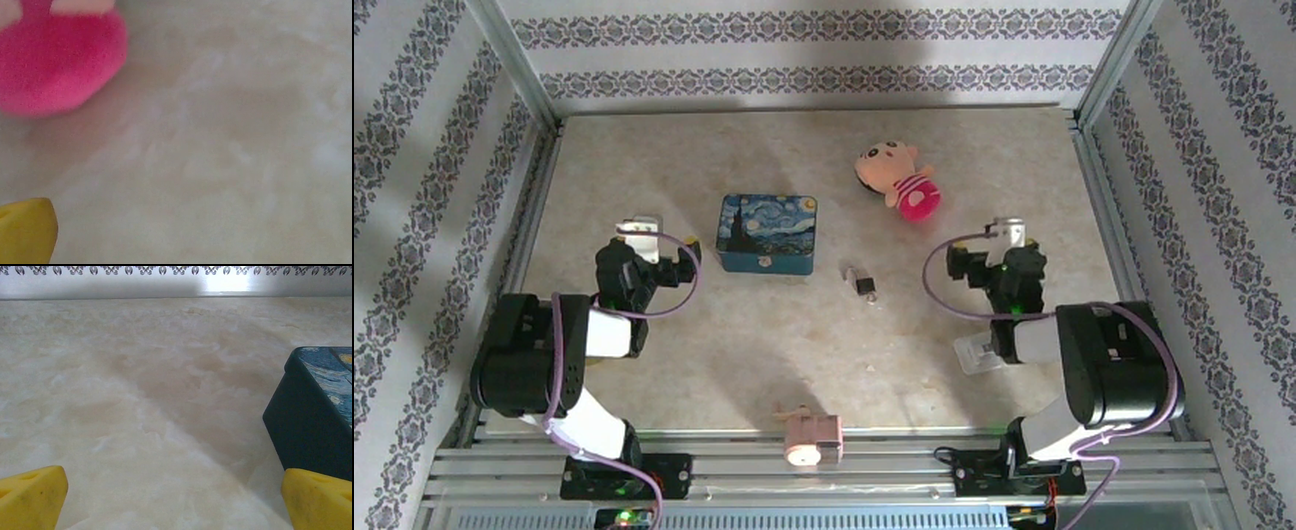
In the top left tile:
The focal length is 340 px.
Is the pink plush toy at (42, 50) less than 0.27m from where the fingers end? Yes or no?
yes
